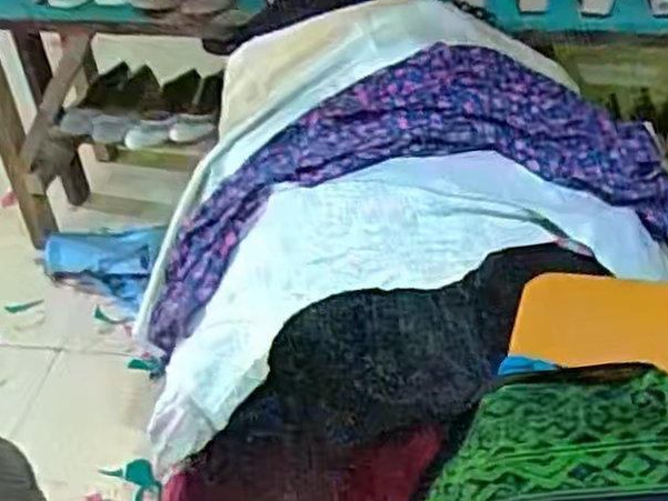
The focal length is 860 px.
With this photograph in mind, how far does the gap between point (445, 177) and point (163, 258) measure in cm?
40.4

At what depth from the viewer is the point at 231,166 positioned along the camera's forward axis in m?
1.145

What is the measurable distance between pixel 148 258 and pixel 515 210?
3.363ft

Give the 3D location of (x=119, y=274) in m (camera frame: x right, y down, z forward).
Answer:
(-0.452, 0.052, 1.832)

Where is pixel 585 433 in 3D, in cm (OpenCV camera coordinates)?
(19.0, 13.9, 63.9)

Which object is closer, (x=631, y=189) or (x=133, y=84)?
(x=631, y=189)

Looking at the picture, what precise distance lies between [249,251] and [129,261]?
888 mm

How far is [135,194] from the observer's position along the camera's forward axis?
6.932 ft

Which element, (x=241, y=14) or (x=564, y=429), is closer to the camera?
(x=564, y=429)

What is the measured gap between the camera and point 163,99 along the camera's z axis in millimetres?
1929

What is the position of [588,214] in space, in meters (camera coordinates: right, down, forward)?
(0.305, -0.043, 1.014)

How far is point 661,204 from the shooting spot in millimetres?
1085

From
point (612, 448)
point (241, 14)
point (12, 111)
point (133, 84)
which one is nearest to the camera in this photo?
point (612, 448)

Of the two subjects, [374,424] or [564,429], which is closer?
[564,429]

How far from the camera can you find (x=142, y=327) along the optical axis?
110.4cm

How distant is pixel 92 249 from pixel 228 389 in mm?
1048

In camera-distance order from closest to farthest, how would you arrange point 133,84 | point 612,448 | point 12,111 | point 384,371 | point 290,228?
1. point 612,448
2. point 384,371
3. point 290,228
4. point 12,111
5. point 133,84

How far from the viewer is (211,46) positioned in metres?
1.549

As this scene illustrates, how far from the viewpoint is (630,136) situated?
3.753 feet

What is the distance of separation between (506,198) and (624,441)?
1.375 feet

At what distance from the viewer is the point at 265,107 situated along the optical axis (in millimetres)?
1306

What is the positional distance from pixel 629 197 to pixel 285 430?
0.529 m

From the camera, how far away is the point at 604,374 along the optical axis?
0.691 metres
